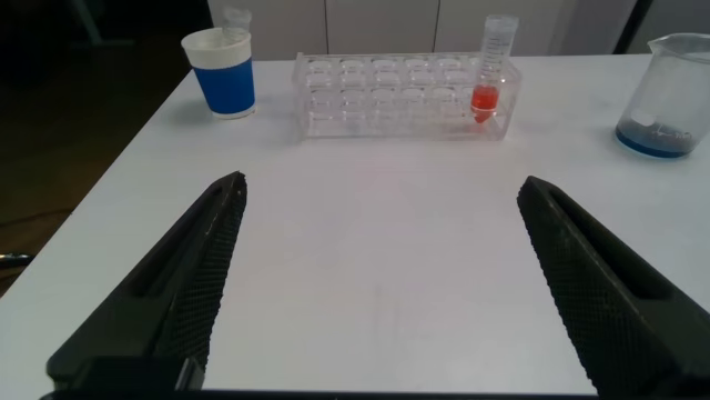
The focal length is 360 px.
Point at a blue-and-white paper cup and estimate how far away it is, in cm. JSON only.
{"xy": [220, 59], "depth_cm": 39.8}
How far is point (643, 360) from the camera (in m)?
0.068
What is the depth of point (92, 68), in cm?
252.5
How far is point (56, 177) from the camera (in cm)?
163.5
